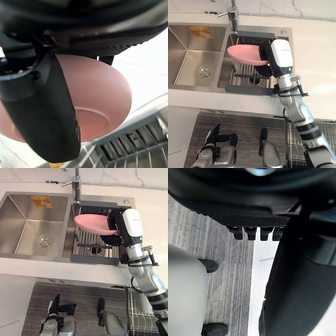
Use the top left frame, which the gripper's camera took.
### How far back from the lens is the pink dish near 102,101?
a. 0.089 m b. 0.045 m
a

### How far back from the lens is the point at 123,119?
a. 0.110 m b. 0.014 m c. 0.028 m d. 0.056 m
a

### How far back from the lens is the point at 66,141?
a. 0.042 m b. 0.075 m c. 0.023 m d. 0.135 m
b

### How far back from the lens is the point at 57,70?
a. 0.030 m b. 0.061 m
b

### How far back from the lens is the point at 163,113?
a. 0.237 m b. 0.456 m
a

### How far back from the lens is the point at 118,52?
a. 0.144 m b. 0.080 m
b

